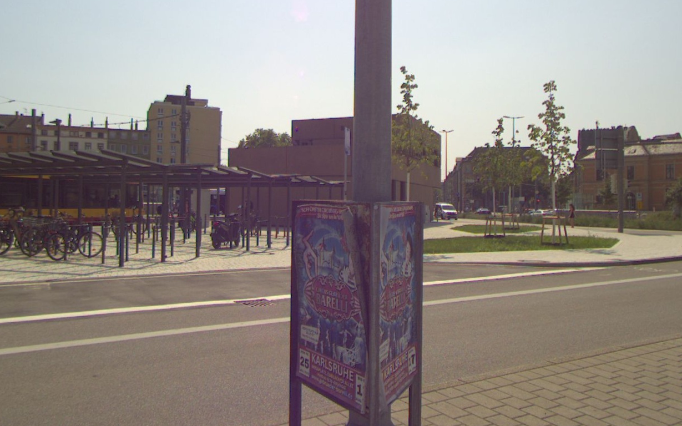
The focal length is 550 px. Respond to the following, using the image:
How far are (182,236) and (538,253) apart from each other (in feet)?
41.5

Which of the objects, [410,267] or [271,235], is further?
[271,235]

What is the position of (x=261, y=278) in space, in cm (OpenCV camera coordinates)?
(-154, 119, 1038)

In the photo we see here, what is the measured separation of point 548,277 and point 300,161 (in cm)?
2200

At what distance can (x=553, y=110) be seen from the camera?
21230 mm

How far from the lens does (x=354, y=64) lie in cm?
266

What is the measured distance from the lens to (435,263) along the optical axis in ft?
41.7

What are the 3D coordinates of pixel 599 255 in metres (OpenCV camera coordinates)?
(6.42, 1.00, 14.44)

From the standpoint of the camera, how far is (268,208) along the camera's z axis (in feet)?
106

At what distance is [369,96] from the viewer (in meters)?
2.61

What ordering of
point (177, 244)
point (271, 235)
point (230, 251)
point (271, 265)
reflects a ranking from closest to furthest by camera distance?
point (271, 265), point (230, 251), point (177, 244), point (271, 235)

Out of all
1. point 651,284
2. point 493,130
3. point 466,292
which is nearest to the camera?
point 466,292

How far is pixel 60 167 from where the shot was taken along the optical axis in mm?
14576

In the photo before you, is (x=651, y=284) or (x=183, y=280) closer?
(x=183, y=280)

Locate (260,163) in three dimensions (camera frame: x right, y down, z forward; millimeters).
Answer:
(-4885, -2872, 32525)

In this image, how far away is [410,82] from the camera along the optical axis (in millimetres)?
18269

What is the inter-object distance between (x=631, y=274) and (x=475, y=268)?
294 cm

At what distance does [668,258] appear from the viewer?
15.0 metres

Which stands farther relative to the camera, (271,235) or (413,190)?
(413,190)

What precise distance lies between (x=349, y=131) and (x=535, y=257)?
12242 mm

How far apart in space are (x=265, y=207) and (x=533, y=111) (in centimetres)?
1677

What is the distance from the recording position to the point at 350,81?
106 inches

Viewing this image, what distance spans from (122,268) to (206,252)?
4147mm
